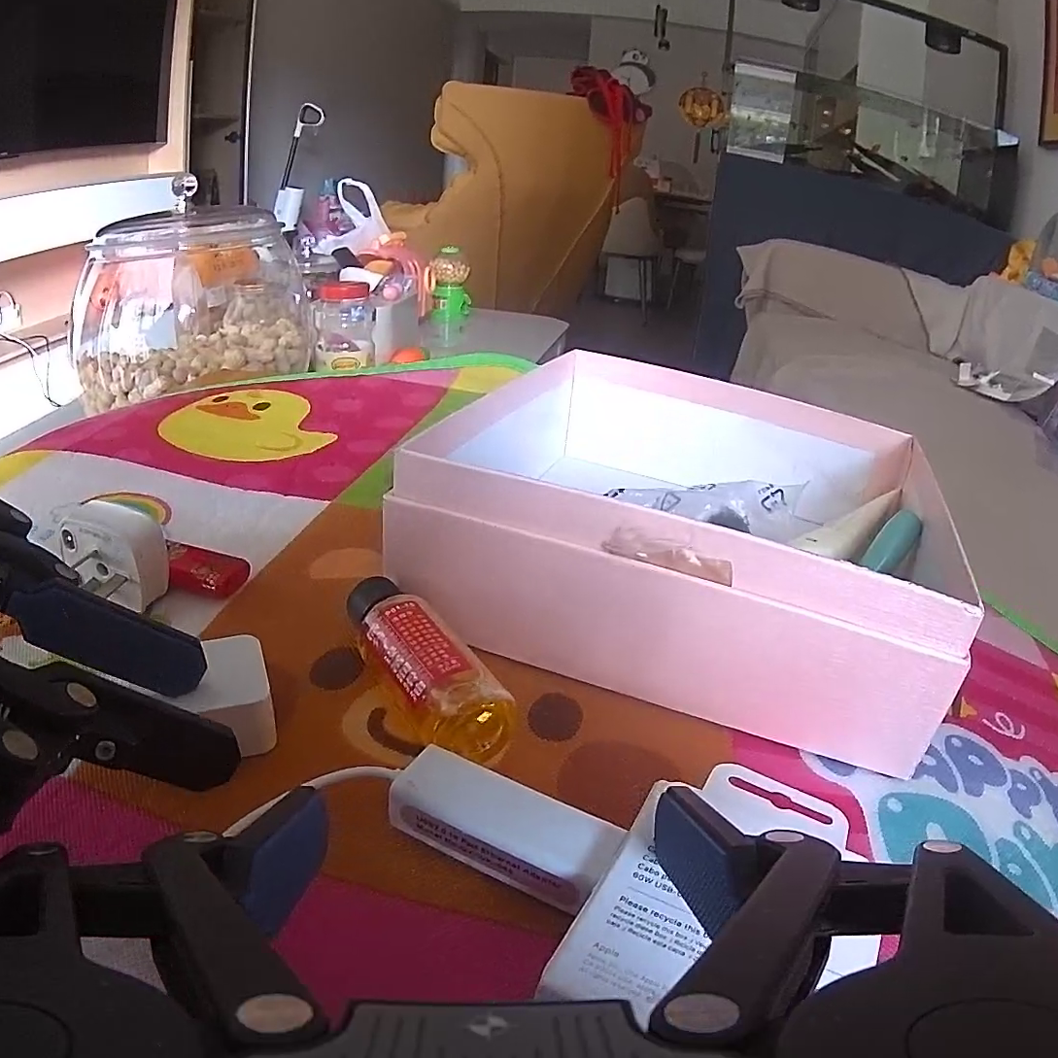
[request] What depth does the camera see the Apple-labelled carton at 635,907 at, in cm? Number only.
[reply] 14.6
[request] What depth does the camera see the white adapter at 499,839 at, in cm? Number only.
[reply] 17.0
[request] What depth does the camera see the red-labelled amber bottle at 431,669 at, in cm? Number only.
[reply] 20.6
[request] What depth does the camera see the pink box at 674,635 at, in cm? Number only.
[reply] 22.3
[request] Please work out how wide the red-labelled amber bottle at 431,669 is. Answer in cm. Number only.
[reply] 2.6
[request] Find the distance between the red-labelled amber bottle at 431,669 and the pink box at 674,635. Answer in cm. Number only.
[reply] 7.7
